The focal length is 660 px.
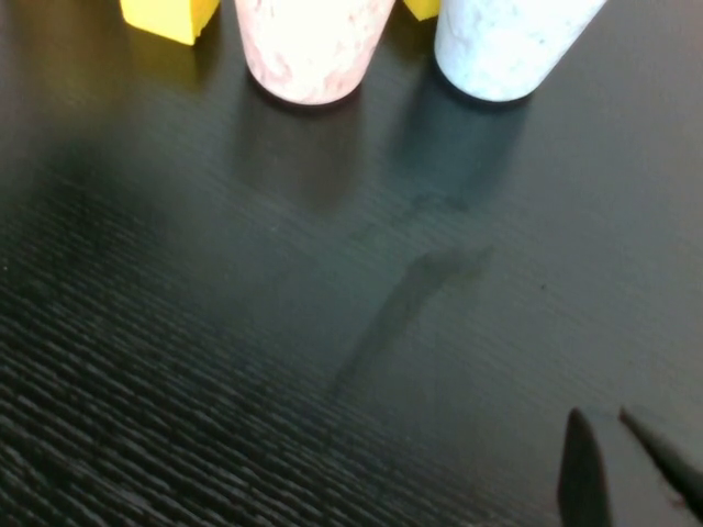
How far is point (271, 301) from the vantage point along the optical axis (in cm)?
28.7

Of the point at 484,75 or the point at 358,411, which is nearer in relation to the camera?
the point at 358,411

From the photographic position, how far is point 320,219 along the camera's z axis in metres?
0.309

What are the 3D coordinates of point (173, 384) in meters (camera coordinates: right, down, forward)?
(-0.067, 0.045, 0.264)

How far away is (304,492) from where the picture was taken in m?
0.254

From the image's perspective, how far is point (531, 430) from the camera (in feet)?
0.918

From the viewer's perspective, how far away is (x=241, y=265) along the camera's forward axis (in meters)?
0.292

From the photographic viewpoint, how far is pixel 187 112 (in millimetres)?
324

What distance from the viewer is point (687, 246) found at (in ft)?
1.098

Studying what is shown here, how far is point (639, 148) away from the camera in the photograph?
1.175 ft

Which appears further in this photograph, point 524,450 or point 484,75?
point 484,75

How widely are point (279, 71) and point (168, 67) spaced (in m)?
0.058

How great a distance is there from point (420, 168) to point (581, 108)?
0.104m

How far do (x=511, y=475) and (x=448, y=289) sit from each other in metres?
0.084

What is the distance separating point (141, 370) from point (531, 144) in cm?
22.4

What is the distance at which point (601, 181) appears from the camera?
34.4 centimetres

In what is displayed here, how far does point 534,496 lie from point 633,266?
12.6cm

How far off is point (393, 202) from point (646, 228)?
129 mm

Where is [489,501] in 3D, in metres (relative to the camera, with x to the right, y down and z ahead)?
(0.058, 0.091, 0.264)

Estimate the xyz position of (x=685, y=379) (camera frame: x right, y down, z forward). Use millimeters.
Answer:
(155, 49, 302)

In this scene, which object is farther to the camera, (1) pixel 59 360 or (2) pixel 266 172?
(2) pixel 266 172
